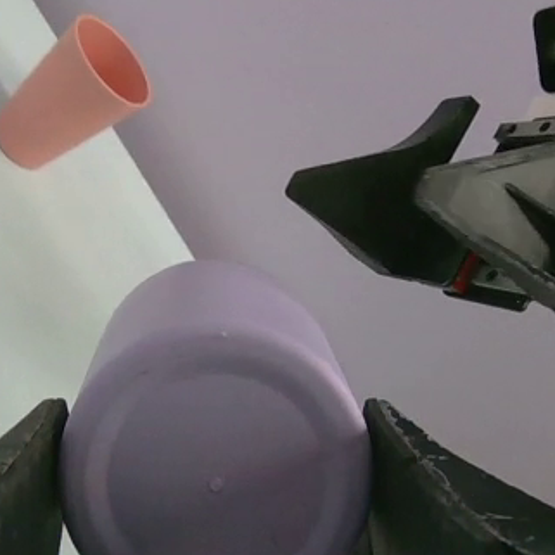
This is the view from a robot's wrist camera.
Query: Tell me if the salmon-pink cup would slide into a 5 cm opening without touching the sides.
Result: no
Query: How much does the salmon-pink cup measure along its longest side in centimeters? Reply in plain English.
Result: Along its longest axis, the salmon-pink cup measures 14.6 cm.
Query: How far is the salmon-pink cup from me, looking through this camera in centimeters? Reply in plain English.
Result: In this image, the depth of the salmon-pink cup is roughly 54.9 cm.
